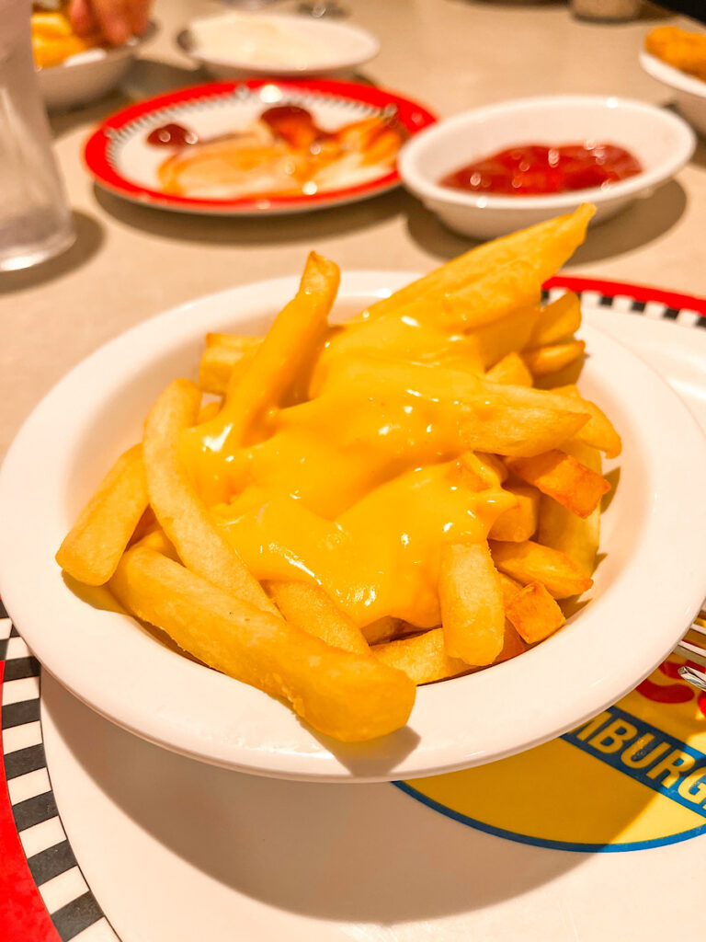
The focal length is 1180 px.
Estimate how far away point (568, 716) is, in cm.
29.9
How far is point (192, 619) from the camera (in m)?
0.306
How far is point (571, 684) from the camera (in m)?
0.302
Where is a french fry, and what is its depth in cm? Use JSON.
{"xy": [266, 649], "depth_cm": 29.8}
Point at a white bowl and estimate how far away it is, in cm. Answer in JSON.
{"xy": [541, 126], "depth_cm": 53.5}
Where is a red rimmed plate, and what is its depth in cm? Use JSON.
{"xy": [239, 113], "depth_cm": 59.1}
